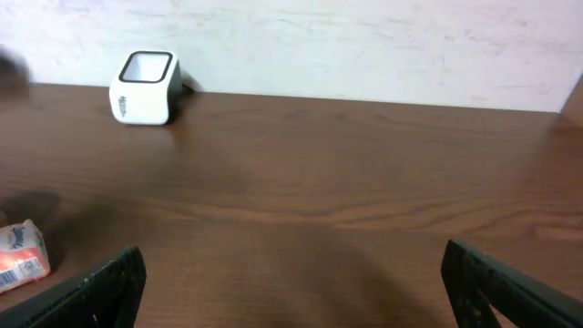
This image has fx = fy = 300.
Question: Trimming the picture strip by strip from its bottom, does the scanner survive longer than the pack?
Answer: yes

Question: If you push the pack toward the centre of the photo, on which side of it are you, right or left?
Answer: left

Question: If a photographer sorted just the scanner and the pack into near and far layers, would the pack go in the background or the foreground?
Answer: the foreground

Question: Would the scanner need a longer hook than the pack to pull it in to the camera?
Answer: yes

